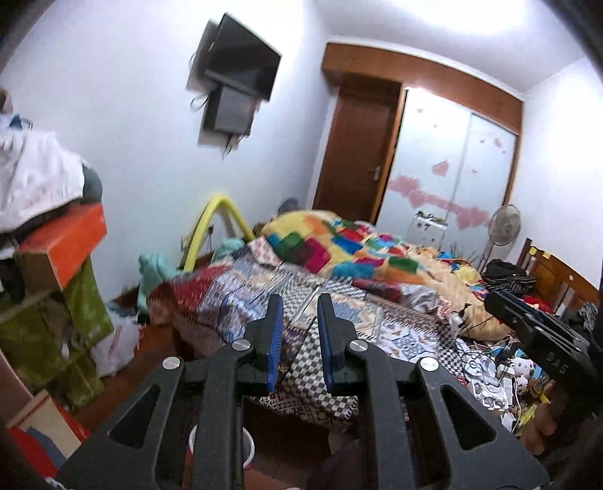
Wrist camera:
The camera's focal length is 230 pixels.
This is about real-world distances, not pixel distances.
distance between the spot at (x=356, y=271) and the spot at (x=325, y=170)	2.5 m
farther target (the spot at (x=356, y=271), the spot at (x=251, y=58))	the spot at (x=251, y=58)
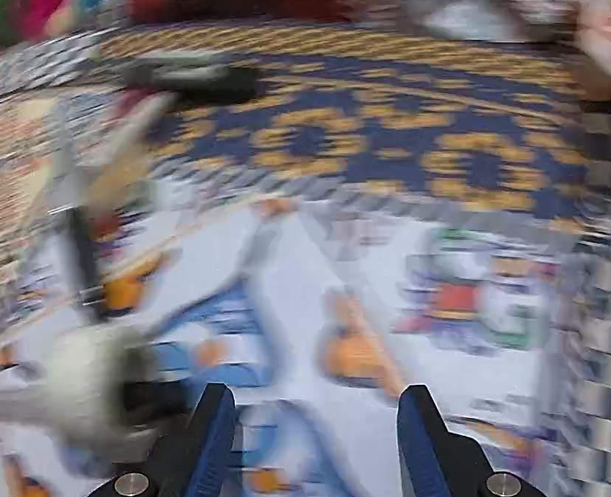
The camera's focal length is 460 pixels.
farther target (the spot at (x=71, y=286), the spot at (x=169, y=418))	the spot at (x=71, y=286)
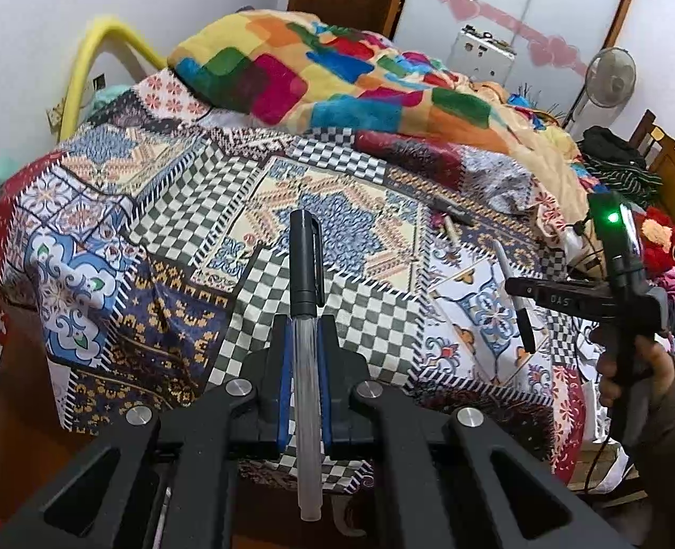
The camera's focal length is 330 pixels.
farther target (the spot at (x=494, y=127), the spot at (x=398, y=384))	the spot at (x=494, y=127)
